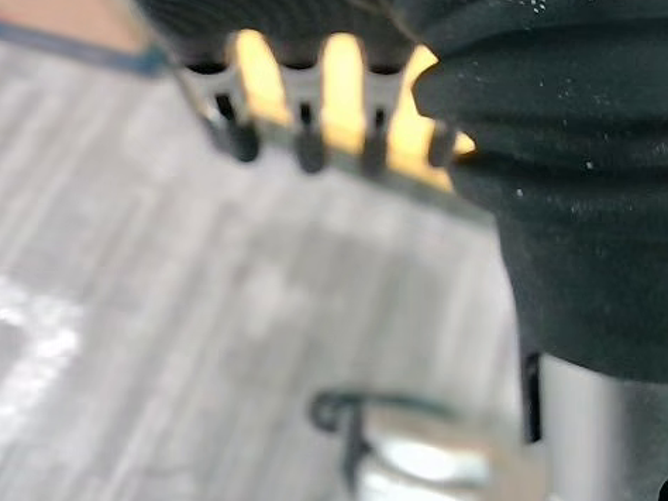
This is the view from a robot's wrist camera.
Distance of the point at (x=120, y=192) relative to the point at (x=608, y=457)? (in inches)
27.2
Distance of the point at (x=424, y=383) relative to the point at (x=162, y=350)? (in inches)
14.1
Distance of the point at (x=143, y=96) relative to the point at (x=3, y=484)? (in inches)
23.1
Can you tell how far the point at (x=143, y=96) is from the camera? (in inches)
27.7
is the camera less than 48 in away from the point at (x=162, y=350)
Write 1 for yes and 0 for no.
1
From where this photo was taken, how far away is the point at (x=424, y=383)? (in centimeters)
57.3
